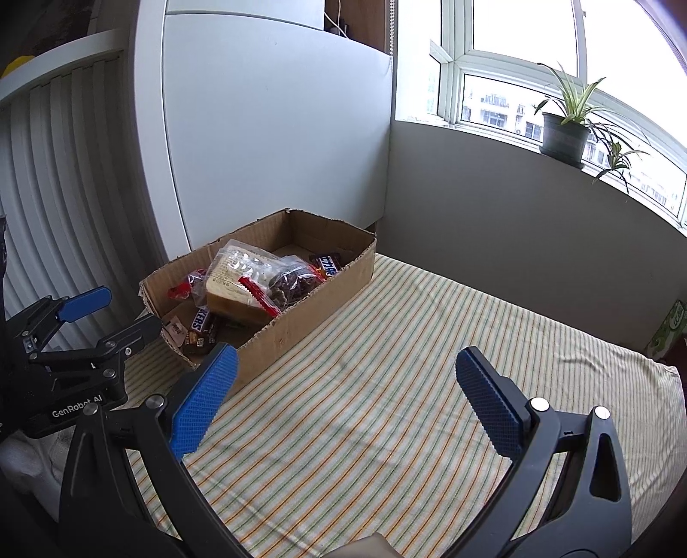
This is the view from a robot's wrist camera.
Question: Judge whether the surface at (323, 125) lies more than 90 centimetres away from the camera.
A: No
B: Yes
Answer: A

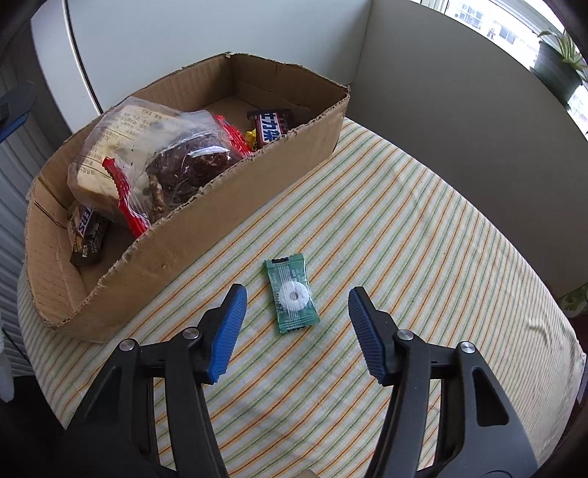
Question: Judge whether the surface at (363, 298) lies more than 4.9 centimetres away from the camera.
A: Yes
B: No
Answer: A

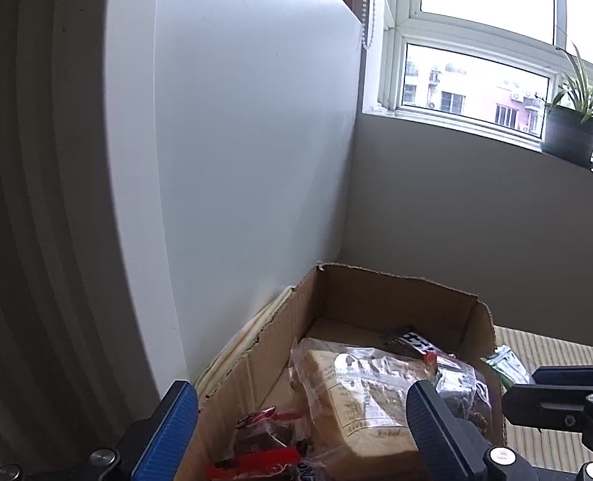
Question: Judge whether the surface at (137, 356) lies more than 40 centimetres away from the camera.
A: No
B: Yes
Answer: A

